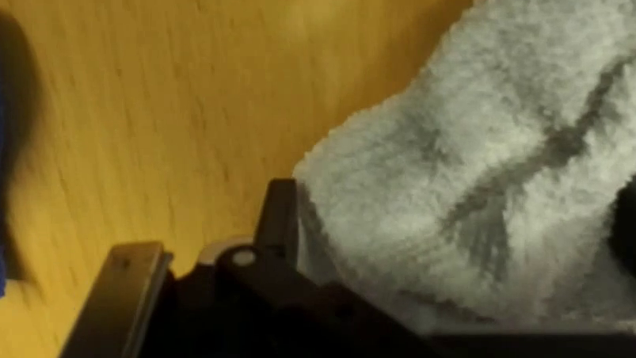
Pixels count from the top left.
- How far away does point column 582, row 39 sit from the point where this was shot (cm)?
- ~12.9 cm
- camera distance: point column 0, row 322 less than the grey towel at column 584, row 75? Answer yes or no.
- No
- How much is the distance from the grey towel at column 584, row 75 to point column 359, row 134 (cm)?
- ~5.8 cm
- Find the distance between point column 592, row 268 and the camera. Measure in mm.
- ~151 mm
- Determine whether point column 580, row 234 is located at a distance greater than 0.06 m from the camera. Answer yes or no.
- Yes
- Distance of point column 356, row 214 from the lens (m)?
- ~0.152 m
